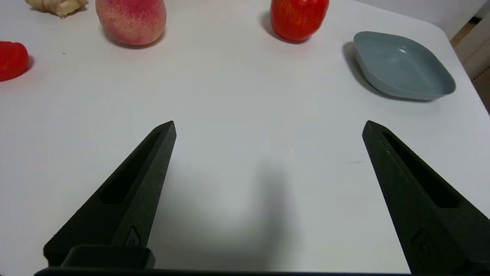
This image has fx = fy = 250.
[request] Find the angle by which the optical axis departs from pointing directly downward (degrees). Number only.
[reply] 37
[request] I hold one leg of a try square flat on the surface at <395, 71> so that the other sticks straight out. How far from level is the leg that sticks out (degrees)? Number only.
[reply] 89
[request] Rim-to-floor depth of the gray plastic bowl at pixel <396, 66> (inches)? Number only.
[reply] 0.8
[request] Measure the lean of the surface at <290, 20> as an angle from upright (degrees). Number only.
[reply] 3
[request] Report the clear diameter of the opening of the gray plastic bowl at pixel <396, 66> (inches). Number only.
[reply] 5.2
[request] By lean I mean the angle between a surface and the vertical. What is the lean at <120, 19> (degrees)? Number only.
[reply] 12
